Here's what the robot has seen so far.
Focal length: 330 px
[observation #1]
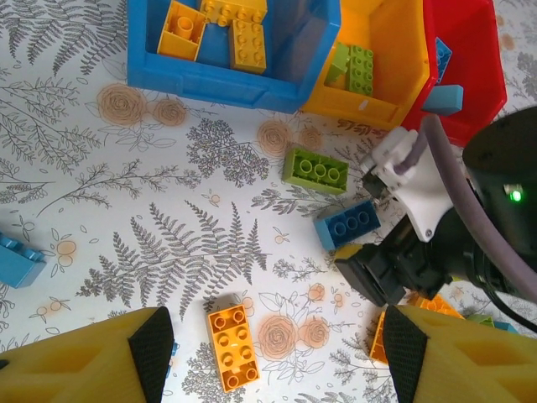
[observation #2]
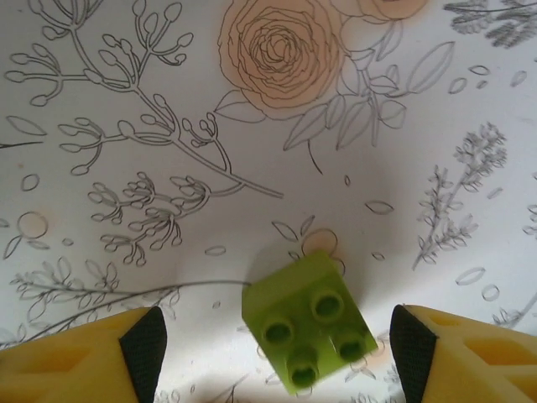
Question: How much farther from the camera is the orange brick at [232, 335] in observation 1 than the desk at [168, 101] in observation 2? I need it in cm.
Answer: 16.8 cm

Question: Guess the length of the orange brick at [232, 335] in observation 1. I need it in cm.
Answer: around 6.3 cm

